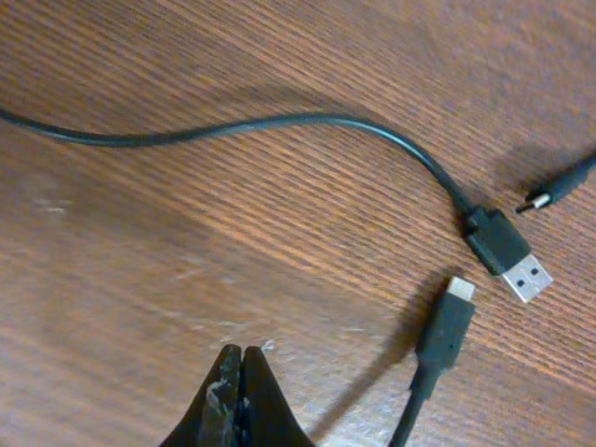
Would you mind estimating how wide the USB plug at (499, 246) is?
1.5 centimetres
So how long's the USB plug at (499, 246)?
3.6 centimetres
How far from the camera would you say the USB plug at (499, 246) is?
13.5 centimetres
